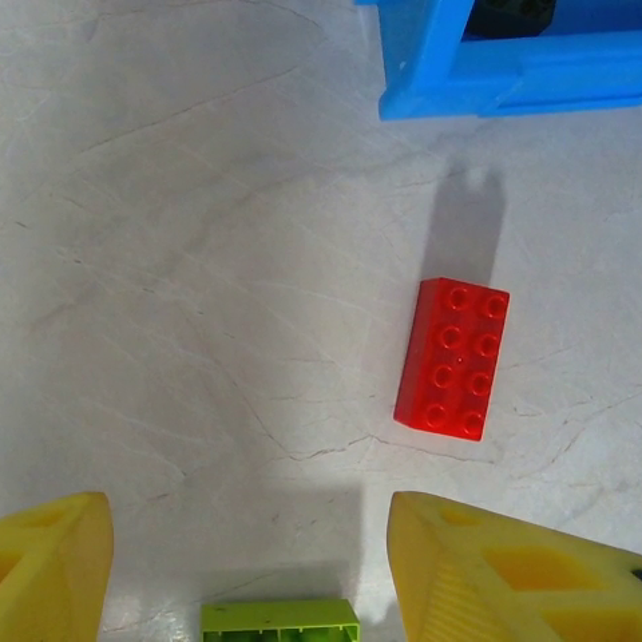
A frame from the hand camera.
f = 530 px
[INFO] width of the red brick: 35 mm
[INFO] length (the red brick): 62 mm
